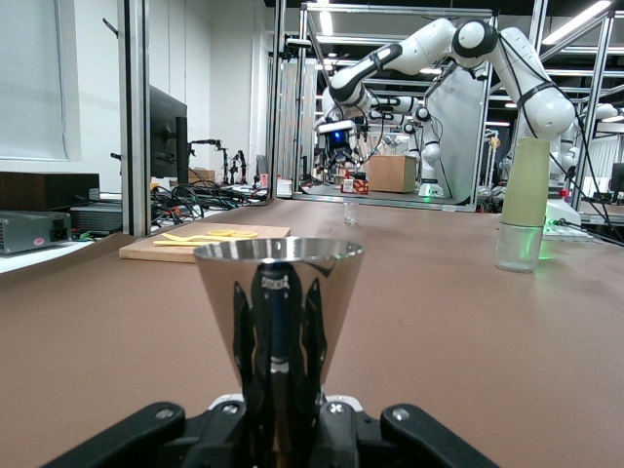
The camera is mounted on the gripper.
Measured point to point, point (69, 421) and the bottle at (524, 204) are 27.0 inches apart.
Measured point to point, the shiny metal cone-shaped cup at (278, 292) and point (562, 209) are 49.1 inches apart.
Measured point to point, point (473, 333) and point (369, 225) are 31.6 inches apart.
Measured point to point, point (288, 252) and point (326, 221) are 41.7 inches apart.
The shiny metal cone-shaped cup at (278, 292) and point (369, 225) differ in depth, and the closer of them is the shiny metal cone-shaped cup at (278, 292).
